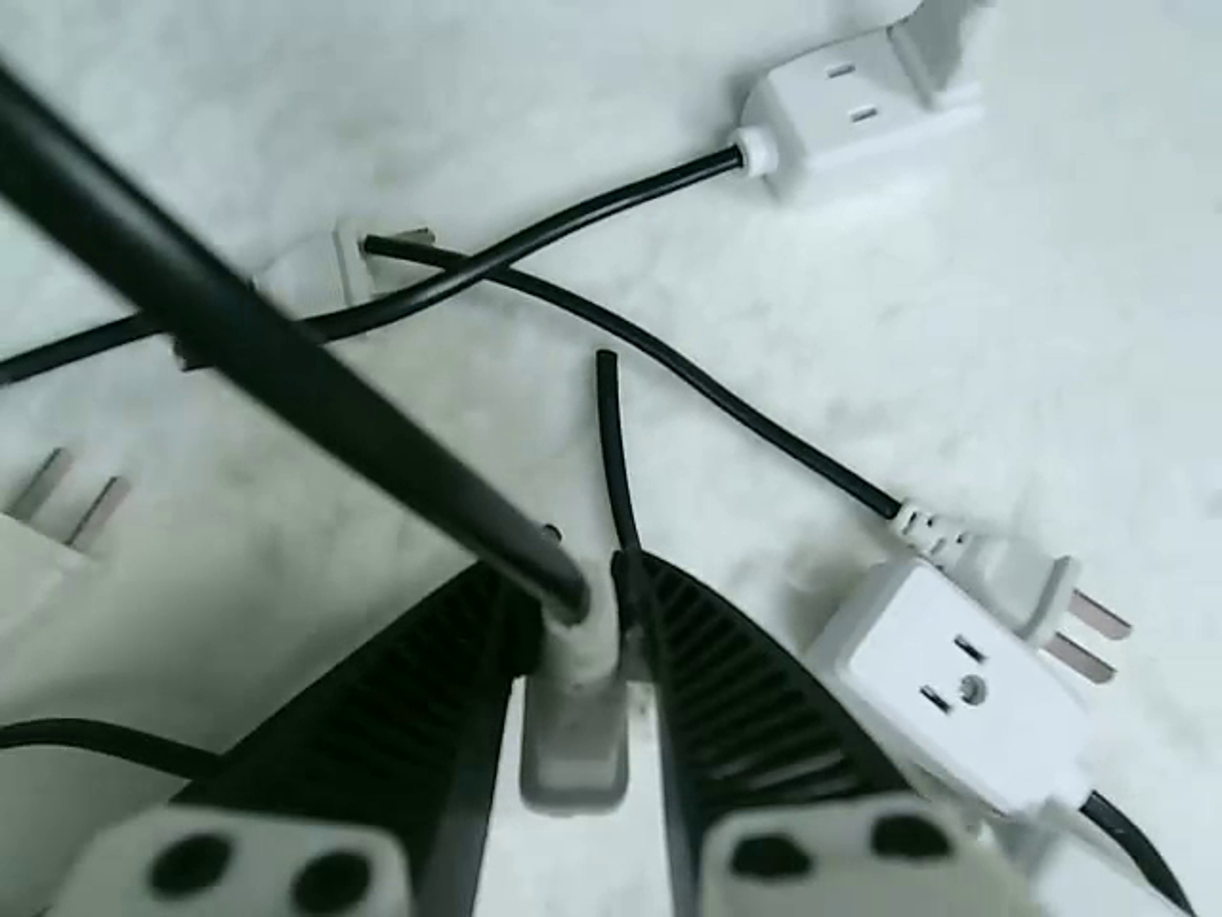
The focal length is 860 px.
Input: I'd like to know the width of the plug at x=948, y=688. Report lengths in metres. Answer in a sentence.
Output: The plug at x=948, y=688 is roughly 0.031 meters across.
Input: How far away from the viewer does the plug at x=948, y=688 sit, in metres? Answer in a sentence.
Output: The camera sees the plug at x=948, y=688 at a depth of 0.162 meters.
